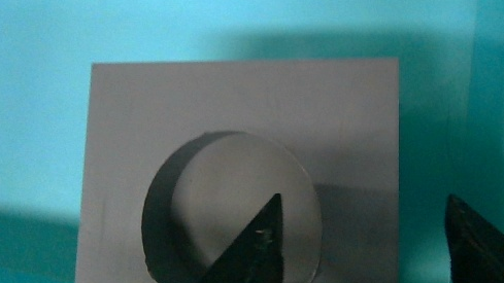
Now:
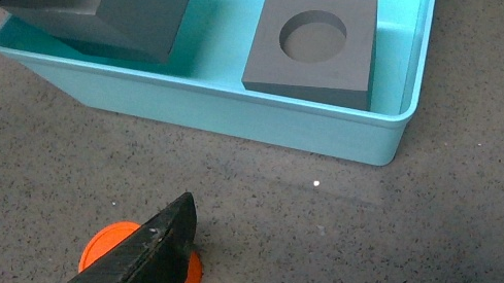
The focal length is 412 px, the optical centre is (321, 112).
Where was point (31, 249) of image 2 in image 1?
out of view
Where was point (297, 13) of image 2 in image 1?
[178, 147]
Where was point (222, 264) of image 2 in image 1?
out of view
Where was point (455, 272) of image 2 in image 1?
out of view
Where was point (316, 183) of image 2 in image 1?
out of view
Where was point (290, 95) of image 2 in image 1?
out of view
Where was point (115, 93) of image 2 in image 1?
out of view
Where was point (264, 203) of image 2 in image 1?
out of view
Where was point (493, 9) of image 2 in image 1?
out of view
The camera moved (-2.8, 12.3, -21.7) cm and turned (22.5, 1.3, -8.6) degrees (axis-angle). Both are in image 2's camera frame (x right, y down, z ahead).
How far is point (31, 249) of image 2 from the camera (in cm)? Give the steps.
In image 1: out of view, so can't triangulate
Estimated depth ≈ 32.7 cm
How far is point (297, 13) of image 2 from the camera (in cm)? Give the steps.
In image 1: (178, 147)
Lens distortion: small
With the camera's turn undone = (178, 147) rotated by (-22.5, -1.3, 8.6) degrees = (134, 299)
Shift in y = 299 - 13 = 286 px
Pixels from centre = 299 - 112 = 187 px
Depth = (focal length · move down - pixels from centre · move ahead) / shift = (412 · 12.3 - 187 · (-21.7)) / 286 = (5067.6 - (-4057.9)) / 286 = 9125.5 / 286 = 31.9 cm
